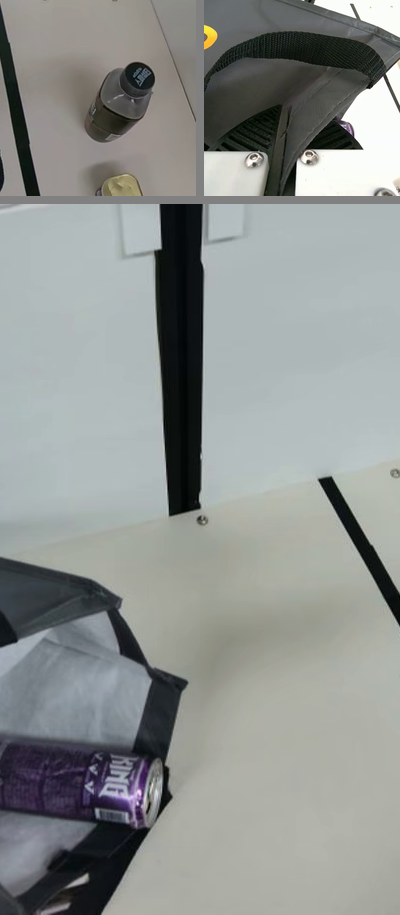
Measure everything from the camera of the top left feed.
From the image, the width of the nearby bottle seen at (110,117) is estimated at 6.6 centimetres.
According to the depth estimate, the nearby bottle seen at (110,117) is 39.1 centimetres from the camera.
